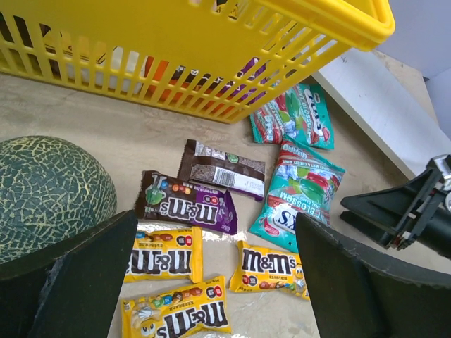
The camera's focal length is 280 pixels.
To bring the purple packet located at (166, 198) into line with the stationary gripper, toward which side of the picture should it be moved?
right
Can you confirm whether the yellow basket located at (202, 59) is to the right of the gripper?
no
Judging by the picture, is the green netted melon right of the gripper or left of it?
left
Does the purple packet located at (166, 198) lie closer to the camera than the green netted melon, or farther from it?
farther
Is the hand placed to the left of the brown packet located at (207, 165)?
no
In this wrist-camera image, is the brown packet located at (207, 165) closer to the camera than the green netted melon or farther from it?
farther
